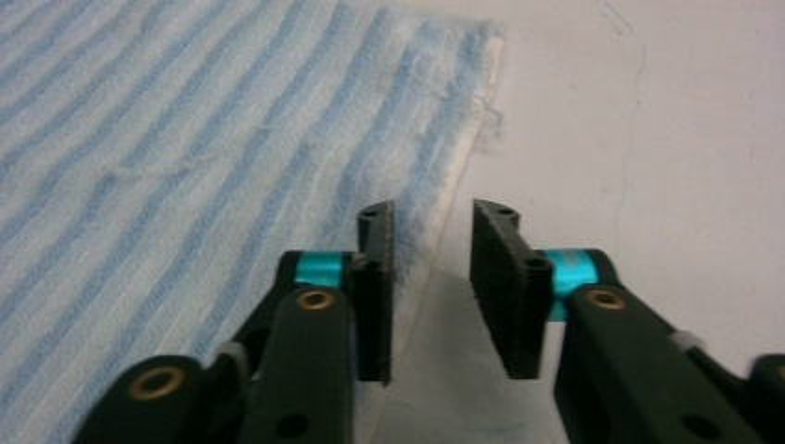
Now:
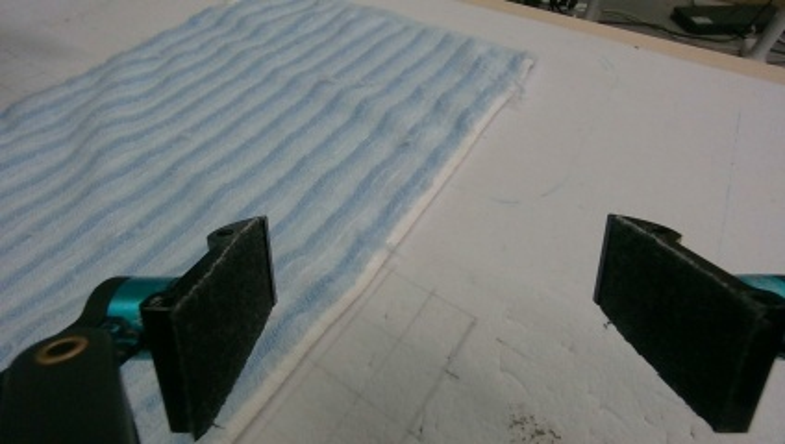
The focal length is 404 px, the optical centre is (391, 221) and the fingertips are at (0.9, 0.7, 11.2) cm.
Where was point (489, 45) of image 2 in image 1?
[419, 15]
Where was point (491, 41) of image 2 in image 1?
[420, 7]
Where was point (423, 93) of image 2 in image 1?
[312, 155]
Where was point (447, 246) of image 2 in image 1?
out of view
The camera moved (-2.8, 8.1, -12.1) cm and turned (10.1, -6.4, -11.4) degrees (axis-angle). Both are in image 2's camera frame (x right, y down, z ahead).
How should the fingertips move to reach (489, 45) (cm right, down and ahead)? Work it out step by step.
Same point in image 1: (419, 15)
Lens distortion: small
Corrected for the turn = (419, 15) rotated by (-10.1, 6.4, 11.4) degrees = (493, 108)
Disparity in y = 108 - 45 = 63 px
Pixels from centre = 108 - 221 = -113 px
Depth = (focal length · move down - pixels from centre · move ahead) / disparity = (404 · 8.1 - (-113) · (-12.1)) / 63 = (3272.4 - 1367.3) / 63 = 1905.1 / 63 = 30.2 cm
Right of the camera ≈ 7.4 cm
Down from the camera ≈ -13.3 cm
From the fingertips = (right, down, depth) - fingertips = (7.4, -13.3, 30.2) - (0.9, 0.7, 11.2) = (6.5, -14.0, 19.0) cm
Would closing now pinch that exact spot? no
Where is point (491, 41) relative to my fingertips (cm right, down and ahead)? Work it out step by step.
Same point in image 1: (420, 7)
Lens distortion: small
Corrected for the turn = (420, 7) rotated by (-10.1, 6.4, 11.4) degrees = (495, 101)
Disparity in y = 101 - 41 = 60 px
Pixels from centre = 101 - 221 = -120 px
Depth = (focal length · move down - pixels from centre · move ahead) / disparity = (404 · 8.1 - (-120) · (-12.1)) / 60 = (3272.4 - 1452) / 60 = 1820.4 / 60 = 30.3 cm
Right of the camera = (x - centre x) · depth / focal length = (491 - 391) · 30.3 / 404 = 7.5 cm
Down from the camera = (y - centre y) · depth / focal length = (41 - 221) · 30.3 / 404 = -13.5 cm
From the fingertips = (right, down, depth) - fingertips = (7.5, -13.5, 30.3) - (0.9, 0.7, 11.2) = (6.6, -14.2, 19.1) cm
Would closing now pinch that exact spot? no
